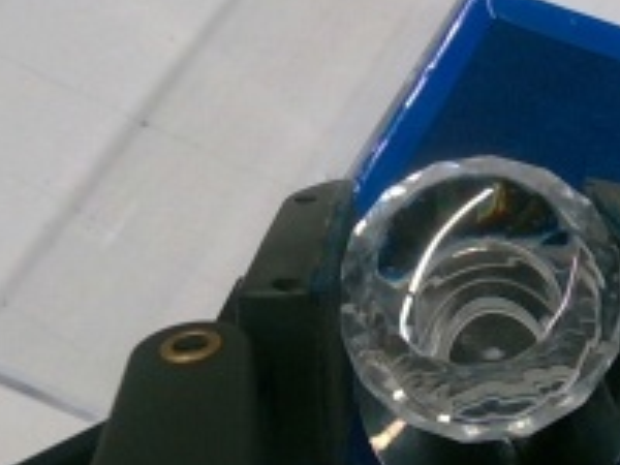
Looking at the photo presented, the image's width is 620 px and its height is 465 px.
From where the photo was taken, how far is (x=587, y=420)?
105 millimetres

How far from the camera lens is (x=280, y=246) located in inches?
3.72

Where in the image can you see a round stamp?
[482, 361]

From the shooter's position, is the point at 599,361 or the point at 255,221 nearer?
the point at 599,361

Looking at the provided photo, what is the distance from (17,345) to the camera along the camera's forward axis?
182 mm

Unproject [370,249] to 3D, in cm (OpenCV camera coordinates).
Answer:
(0.9, 0.3, 9.9)

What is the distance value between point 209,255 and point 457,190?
0.092m

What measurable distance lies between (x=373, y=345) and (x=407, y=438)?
2.8 centimetres

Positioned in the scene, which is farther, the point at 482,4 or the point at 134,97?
the point at 134,97

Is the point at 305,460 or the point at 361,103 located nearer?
the point at 305,460

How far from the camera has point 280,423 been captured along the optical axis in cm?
8.6

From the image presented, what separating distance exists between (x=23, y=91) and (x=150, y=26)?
0.137ft

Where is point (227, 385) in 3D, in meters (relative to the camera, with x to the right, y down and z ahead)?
(-0.008, 0.016, 0.072)

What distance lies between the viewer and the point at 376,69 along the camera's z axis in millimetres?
189

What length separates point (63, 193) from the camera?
0.199m

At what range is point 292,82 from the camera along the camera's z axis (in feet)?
0.638

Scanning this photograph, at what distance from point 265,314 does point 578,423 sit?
5.9cm

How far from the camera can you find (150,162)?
196mm
